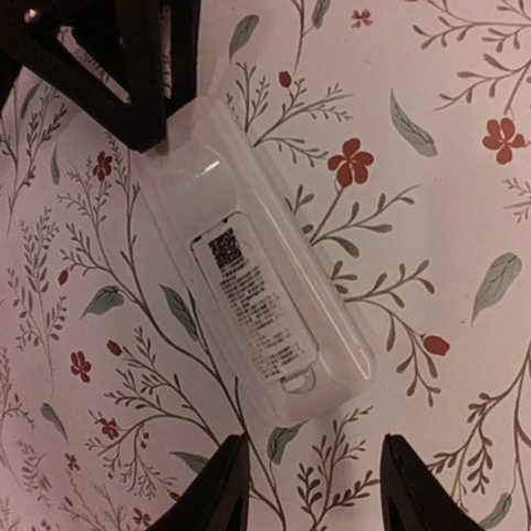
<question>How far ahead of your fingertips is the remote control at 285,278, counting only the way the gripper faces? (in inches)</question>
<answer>2.0 in.</answer>
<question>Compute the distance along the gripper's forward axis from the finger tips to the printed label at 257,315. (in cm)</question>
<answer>The printed label at 257,315: 4.0 cm.</answer>
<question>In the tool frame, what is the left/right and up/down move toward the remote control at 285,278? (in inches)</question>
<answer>It's 0.4 in to the left and 1.1 in up.</answer>
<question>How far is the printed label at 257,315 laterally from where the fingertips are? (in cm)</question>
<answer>About 1.9 cm to the left, I think.</answer>
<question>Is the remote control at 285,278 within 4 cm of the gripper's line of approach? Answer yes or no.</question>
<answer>yes</answer>
